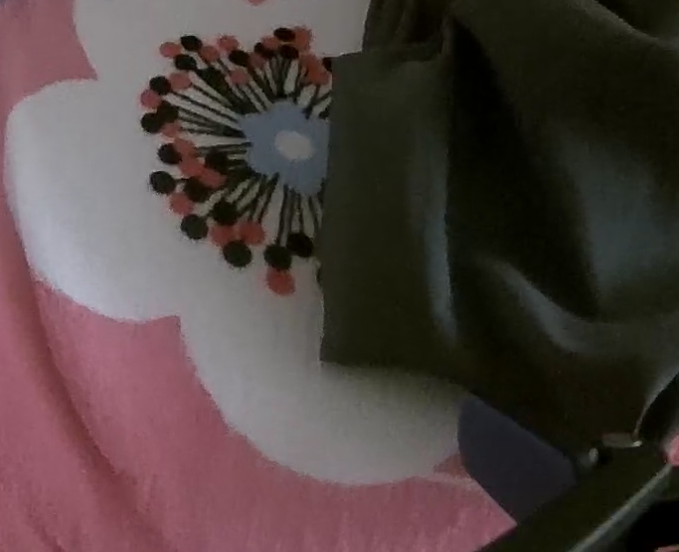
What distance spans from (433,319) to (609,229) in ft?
0.20

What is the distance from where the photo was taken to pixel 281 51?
1.041 feet

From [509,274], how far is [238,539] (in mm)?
111

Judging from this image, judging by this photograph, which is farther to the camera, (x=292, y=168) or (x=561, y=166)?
(x=292, y=168)

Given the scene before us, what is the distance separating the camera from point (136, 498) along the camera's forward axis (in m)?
0.20

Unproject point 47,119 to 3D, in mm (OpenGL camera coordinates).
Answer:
(-115, 62, -269)

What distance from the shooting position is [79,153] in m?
0.26

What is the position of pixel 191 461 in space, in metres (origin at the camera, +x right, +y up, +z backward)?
(-0.042, -0.056, -0.209)

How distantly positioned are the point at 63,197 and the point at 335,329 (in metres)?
0.11

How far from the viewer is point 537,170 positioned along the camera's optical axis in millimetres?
220

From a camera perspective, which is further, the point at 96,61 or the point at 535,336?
the point at 96,61

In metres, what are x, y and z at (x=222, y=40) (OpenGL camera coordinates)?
(-0.051, 0.106, -0.315)

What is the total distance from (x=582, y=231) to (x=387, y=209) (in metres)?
0.06

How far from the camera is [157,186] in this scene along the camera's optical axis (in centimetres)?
26.4

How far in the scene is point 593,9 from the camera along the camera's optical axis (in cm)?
20.9

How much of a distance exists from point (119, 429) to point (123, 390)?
0.043ft

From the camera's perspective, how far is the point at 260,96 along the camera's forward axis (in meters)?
0.30

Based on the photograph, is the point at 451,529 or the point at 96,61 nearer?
the point at 451,529

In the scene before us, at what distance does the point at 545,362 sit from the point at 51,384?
0.491 feet

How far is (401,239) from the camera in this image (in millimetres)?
222

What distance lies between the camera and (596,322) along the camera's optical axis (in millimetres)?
217
